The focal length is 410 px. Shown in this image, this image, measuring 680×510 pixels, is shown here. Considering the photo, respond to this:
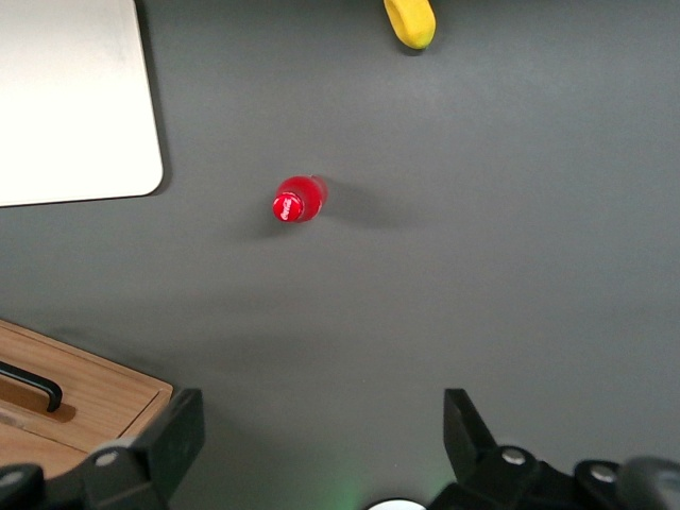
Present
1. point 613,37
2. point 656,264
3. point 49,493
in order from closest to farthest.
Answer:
point 49,493 → point 613,37 → point 656,264

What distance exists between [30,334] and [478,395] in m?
0.684

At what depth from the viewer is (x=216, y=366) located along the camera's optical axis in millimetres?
621

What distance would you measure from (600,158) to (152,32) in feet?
2.039

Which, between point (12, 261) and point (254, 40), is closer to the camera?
point (254, 40)

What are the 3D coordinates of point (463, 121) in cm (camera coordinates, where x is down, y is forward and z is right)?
(-18.0, 54.7, 15.9)

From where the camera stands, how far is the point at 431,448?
0.645 meters

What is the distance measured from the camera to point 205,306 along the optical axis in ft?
1.976

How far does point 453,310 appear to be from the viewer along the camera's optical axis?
0.600 m

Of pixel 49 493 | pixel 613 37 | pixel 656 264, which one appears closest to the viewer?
pixel 49 493

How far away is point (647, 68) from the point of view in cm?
53.0

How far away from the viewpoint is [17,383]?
1.715 ft

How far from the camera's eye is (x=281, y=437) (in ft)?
2.113

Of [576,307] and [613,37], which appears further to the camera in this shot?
[576,307]

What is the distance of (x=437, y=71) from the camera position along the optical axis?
1.756 ft

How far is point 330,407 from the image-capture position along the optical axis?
63.3cm

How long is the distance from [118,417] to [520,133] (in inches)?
25.86

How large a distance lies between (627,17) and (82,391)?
2.851 ft

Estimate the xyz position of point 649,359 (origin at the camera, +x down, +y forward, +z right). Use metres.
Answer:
(0.158, 0.613, 0.461)

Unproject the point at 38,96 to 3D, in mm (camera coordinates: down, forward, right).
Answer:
(-214, 544, -411)

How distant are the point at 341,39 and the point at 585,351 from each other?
56.7 centimetres

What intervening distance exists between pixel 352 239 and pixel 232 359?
25.8cm

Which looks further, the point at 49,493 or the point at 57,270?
the point at 57,270
